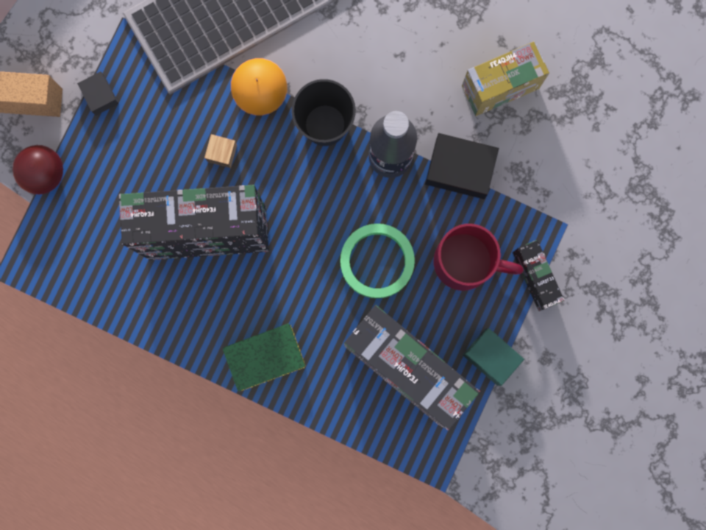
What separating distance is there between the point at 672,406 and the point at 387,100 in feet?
1.867

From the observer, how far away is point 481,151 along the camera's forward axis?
67.96 inches

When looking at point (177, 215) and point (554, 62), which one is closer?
point (177, 215)

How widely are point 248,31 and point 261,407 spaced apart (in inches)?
33.06

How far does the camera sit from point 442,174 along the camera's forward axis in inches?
67.85

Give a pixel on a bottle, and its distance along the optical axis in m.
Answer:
(392, 145), 1.597 m

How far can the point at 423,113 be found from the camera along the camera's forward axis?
1.778 meters

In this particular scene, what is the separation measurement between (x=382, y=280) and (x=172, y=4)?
47.7cm

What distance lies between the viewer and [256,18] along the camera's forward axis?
5.813 ft

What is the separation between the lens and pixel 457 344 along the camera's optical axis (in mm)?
1750

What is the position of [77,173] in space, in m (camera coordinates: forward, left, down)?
(1.770, 0.378, -0.126)

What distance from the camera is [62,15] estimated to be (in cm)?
178.9

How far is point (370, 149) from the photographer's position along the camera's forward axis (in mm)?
1679

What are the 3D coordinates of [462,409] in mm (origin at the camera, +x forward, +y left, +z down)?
(1540, -130, 172)

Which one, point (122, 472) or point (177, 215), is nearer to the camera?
point (177, 215)

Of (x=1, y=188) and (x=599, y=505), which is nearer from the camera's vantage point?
(x=599, y=505)

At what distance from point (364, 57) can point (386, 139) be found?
0.241m

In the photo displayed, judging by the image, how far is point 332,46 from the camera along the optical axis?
5.859 feet
